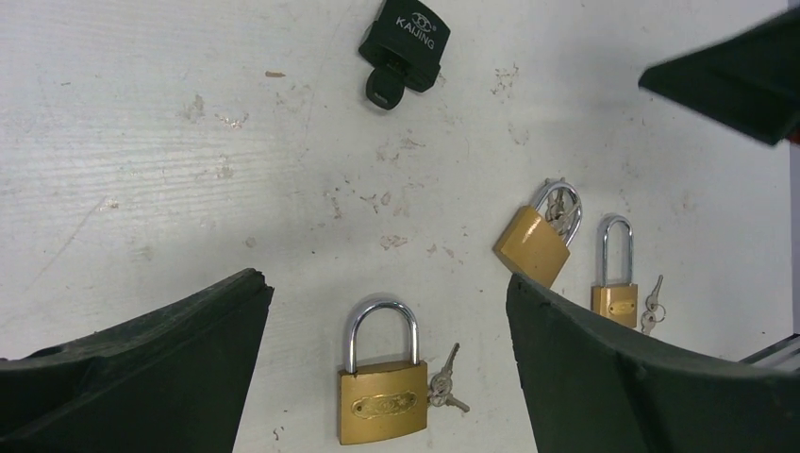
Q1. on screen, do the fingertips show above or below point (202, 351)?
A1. above

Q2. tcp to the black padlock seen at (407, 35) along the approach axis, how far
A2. about 19.6 cm

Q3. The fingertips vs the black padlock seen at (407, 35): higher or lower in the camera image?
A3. lower

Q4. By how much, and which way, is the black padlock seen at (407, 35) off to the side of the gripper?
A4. right 0.9 cm

